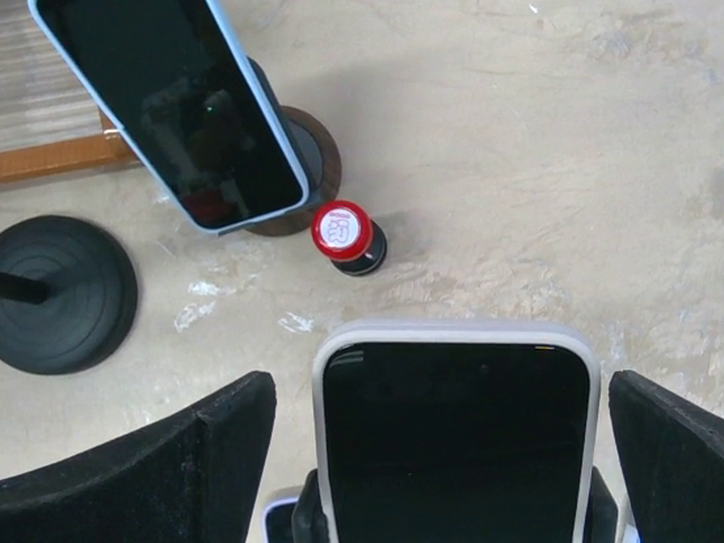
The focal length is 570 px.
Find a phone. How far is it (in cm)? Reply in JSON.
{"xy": [152, 53], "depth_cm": 26.7}
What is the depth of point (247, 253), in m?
0.405
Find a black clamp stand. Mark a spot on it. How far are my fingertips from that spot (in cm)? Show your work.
Where the fingertips would meet: at (441, 382), depth ≈ 15.0 cm
Black clamp stand: at (49, 282), depth ≈ 38.3 cm
Ahead = object depth - fingertip depth = 38.3 - 15.0 = 23.3 cm
Right of the fingertips ≈ -26.9 cm
Down from the fingertips ≈ -4.3 cm
Distance = √(ahead² + right² + down²) = √(23.3² + (-26.9)² + (-4.3)²) = 35.8 cm
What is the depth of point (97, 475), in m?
0.080
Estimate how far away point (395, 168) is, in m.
0.408
